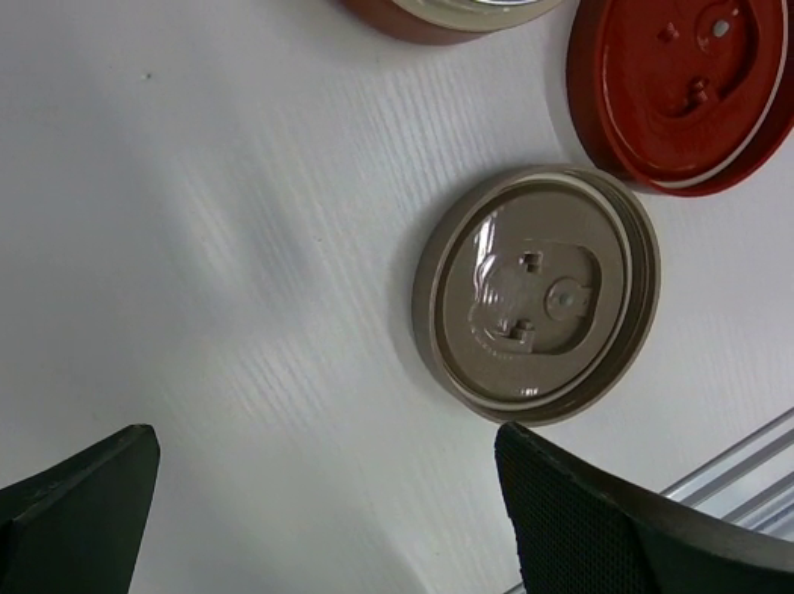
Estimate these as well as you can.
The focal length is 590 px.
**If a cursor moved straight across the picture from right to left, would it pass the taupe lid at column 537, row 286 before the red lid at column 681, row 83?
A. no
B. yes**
A

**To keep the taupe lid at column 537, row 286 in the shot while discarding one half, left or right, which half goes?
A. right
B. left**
B

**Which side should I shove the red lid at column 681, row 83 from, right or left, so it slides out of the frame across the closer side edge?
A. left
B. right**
A

